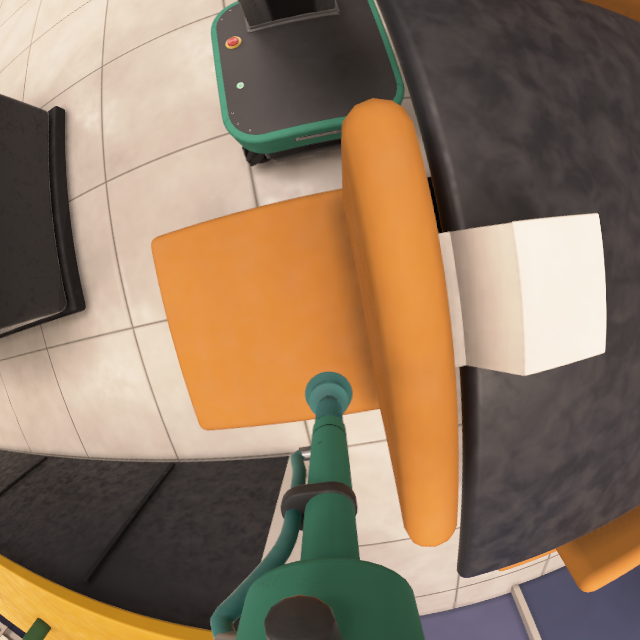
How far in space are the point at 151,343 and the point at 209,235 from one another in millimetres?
764

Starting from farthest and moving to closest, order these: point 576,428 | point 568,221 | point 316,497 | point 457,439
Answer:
point 576,428 → point 457,439 → point 568,221 → point 316,497

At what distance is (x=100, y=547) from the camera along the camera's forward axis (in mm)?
726

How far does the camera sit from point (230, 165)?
3.343 ft

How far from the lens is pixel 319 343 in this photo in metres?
0.623

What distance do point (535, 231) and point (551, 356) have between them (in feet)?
0.325

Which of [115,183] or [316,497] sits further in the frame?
[115,183]

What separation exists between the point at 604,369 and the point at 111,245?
1.463 metres

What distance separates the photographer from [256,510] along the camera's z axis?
0.908 meters

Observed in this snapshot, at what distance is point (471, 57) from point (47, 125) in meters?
1.577

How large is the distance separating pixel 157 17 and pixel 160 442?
1877 millimetres

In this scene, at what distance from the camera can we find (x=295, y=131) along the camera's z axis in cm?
74.8

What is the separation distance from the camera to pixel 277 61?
70.4cm

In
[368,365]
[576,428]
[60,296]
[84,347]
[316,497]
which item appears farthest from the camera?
[84,347]

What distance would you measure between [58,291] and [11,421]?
1.222 m

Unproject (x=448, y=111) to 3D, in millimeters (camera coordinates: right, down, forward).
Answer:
(131, -212, 275)

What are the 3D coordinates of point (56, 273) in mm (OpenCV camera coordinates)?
(-1032, -182, 1009)

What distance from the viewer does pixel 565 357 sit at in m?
0.219

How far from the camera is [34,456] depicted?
134.9cm

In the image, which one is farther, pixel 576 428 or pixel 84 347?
pixel 84 347

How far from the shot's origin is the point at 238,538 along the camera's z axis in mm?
789

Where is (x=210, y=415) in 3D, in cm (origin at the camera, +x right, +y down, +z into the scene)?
(-23.7, 20.6, 67.2)
